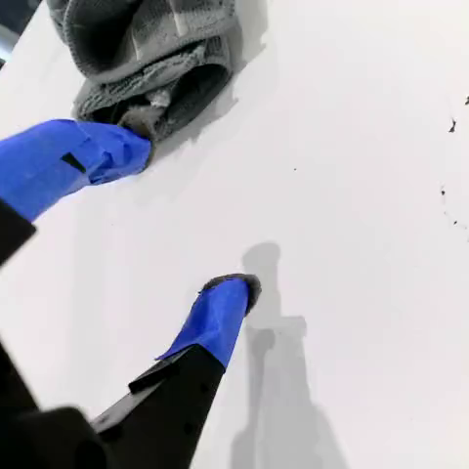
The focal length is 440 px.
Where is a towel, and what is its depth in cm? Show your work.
Position in the image: (152, 58)
Edge pixels: (80, 70), (232, 70)
Span in pixels = 232 − 80 = 152 px
Real span ≈ 6.8 cm
Distance from the camera = focal length × real span / span in pixels = 440 × 6.8 / 152 = 19.7 cm
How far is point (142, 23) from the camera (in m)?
0.20
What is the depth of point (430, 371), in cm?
11.8
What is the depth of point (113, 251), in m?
0.25
